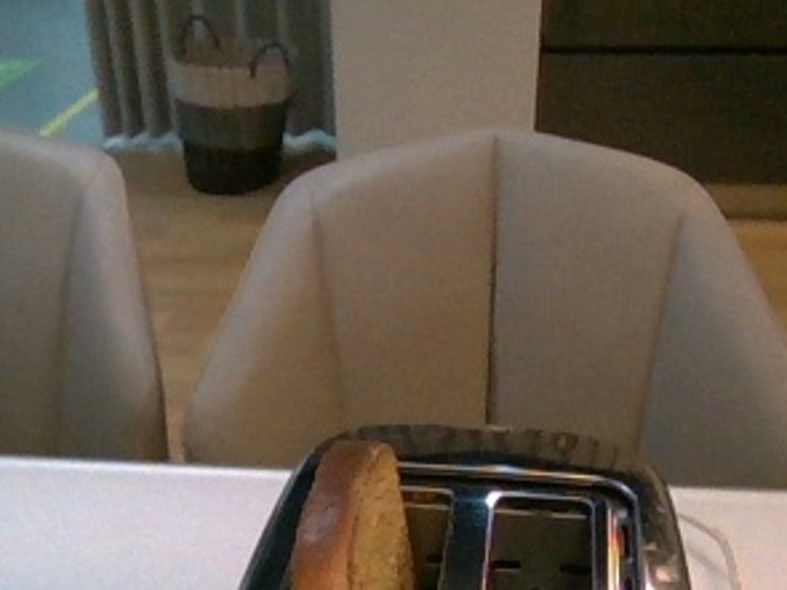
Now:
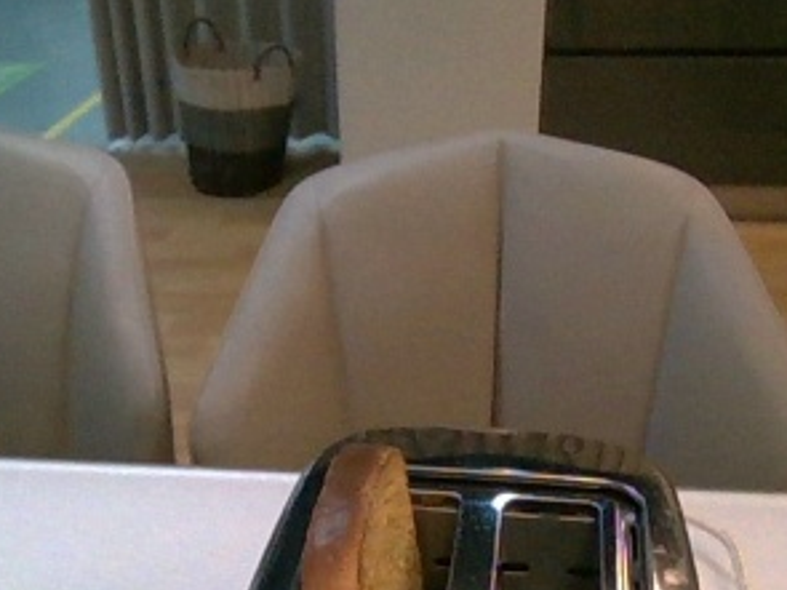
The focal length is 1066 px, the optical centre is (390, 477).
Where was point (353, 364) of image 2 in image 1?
[347, 361]
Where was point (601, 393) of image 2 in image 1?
[596, 391]
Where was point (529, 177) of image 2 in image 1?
[524, 174]
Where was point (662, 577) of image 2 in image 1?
[654, 575]
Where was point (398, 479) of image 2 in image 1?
[389, 476]
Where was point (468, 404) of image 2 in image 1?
[463, 401]
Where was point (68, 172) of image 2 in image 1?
[61, 169]
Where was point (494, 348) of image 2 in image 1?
[489, 345]
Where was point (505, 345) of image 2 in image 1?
[500, 343]
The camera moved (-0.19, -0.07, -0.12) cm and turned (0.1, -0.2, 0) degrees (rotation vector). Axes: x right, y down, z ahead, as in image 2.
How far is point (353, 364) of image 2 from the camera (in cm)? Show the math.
In image 1: (347, 361)
Lens distortion: small
With the camera's turn undone = (347, 361) rotated by (-0.1, 0.2, 0) degrees = (351, 363)
Disparity in x = 351 − 353 = -2 px, too small to triangulate
Depth by eye ≈ 89.4 cm
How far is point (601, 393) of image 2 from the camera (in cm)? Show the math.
In image 1: (596, 391)
Lens distortion: small
With the camera's turn undone = (596, 391) rotated by (-0.1, 0.2, 0) degrees = (600, 393)
Disparity in x = 600 − 601 = -1 px, too small to triangulate
Depth by eye ≈ 90.3 cm
